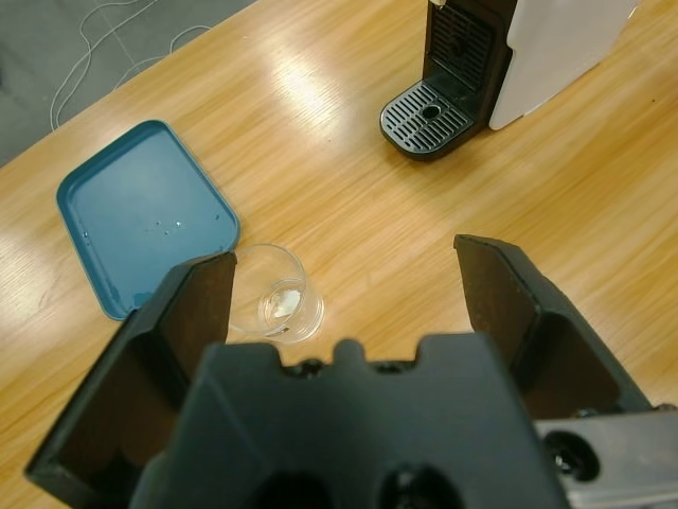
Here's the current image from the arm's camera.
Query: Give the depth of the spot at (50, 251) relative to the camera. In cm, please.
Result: 38 cm
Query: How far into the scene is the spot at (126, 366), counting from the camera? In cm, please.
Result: 7 cm
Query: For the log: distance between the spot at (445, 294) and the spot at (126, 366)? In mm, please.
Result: 269 mm
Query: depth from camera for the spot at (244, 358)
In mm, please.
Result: 57 mm
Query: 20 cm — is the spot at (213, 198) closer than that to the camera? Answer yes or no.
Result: no
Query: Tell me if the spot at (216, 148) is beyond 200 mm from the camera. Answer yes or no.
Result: yes
